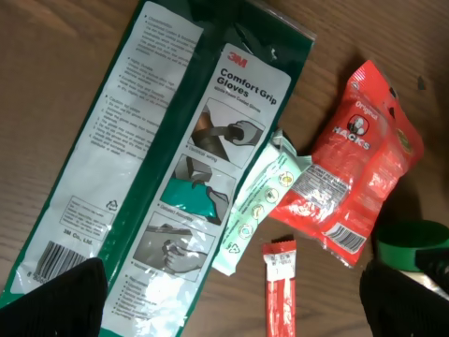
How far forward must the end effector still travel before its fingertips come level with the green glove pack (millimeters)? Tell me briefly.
138 millimeters ahead.
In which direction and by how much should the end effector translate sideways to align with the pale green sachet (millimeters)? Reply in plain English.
Roughly 24 millimeters to the right for the pale green sachet.
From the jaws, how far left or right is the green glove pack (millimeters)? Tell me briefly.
Roughly 49 millimeters to the left.
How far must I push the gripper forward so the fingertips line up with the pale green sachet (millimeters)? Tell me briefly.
Looks like 145 millimeters.
